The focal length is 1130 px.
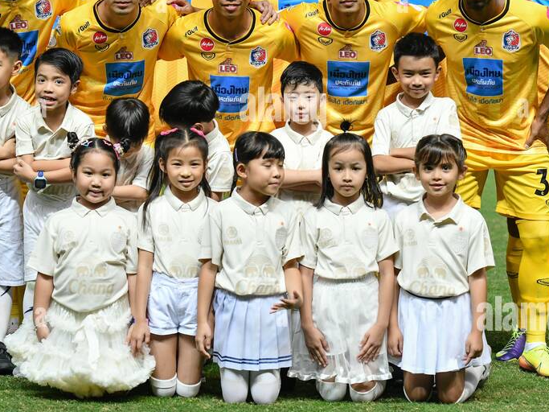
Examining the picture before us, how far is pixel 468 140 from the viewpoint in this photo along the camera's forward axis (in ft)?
19.3

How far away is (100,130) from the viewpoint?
232 inches

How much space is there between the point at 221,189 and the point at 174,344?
2.71 ft

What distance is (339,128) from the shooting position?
19.4 feet

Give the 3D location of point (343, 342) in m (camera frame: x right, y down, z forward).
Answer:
(0.31, 0.62, 5.19)

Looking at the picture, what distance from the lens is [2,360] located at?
18.5 feet

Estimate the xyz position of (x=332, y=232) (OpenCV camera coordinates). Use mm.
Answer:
(266, 120, 5219)

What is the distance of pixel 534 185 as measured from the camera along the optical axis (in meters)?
5.86

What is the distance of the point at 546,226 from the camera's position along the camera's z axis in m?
5.87

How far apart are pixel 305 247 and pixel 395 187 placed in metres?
0.75

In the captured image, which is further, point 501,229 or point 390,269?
point 501,229

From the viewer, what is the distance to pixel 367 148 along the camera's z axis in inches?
205

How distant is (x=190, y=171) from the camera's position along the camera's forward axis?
5.27 meters

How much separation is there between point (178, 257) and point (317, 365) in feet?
2.66

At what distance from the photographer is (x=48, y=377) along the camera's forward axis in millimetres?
5074

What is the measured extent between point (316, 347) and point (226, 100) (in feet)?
4.89

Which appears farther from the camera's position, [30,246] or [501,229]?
[501,229]

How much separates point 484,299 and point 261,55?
1749mm

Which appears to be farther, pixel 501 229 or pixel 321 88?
pixel 501 229

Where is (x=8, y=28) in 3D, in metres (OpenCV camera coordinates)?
(-1.36, -0.90, 5.76)

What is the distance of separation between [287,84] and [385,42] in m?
0.66
